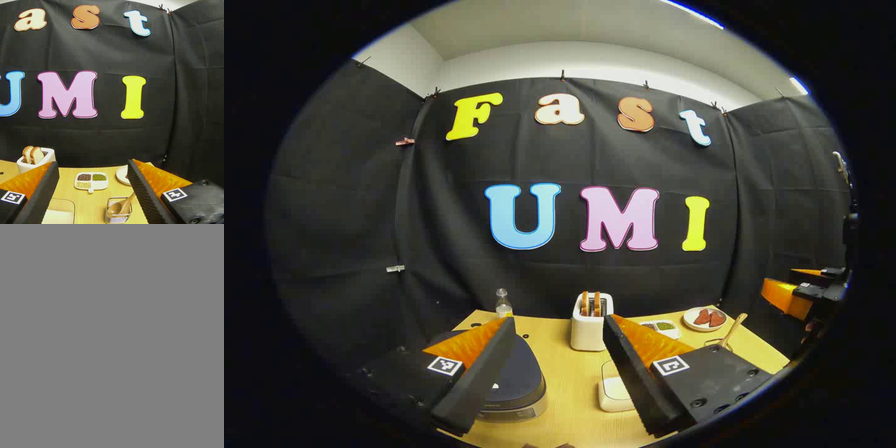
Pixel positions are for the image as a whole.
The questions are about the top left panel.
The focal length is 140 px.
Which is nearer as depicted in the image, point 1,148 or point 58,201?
point 58,201

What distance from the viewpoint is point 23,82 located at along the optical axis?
27.55 inches

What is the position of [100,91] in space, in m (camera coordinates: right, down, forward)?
(-0.067, -0.140, 0.847)

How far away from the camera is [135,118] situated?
939mm

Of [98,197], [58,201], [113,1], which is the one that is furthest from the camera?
[113,1]

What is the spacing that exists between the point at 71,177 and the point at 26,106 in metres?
0.533

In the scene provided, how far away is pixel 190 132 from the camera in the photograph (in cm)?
91.5

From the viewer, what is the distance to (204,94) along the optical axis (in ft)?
2.730

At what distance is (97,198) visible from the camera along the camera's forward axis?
0.481 meters

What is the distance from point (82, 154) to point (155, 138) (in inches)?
21.04

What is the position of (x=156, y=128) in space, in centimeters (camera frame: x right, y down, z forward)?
(33.1, 14.4, 100.3)

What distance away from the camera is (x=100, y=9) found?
78.8 centimetres

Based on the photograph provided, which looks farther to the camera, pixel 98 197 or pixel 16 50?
pixel 16 50

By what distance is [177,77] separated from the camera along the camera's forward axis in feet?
3.378

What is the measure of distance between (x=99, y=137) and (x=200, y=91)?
0.799 m

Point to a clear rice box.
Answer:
(58, 217)

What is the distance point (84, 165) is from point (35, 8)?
1.348 m

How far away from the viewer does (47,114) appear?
2.497ft

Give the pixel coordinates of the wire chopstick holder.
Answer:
[117,220]
